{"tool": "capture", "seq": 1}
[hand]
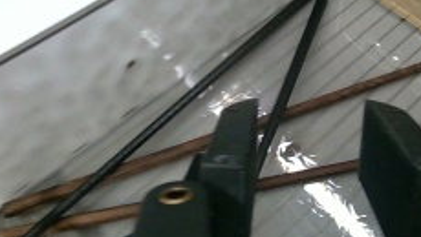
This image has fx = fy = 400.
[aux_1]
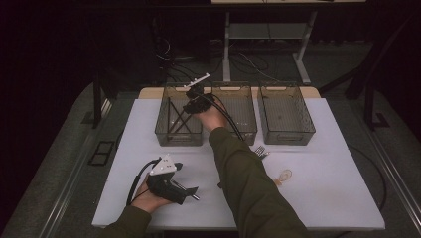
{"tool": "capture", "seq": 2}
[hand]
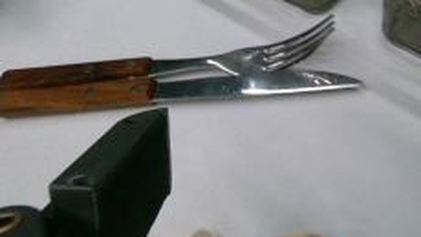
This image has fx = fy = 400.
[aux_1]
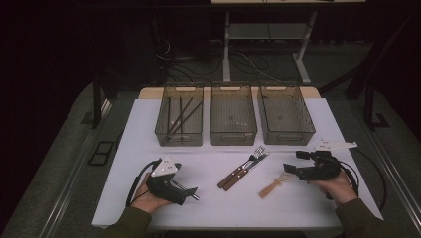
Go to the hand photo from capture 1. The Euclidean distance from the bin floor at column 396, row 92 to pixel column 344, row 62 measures 33 millimeters.
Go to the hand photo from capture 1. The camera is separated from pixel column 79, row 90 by 187 millimeters.
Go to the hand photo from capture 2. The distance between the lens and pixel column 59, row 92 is 233 millimeters.
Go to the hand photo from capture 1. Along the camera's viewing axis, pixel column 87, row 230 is 194 millimeters out.
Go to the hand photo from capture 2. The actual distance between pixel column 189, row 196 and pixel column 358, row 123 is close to 81 millimeters.
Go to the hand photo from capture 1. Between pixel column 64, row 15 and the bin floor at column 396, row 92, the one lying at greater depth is pixel column 64, row 15.
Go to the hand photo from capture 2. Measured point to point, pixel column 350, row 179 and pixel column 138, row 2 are 196 millimeters apart.
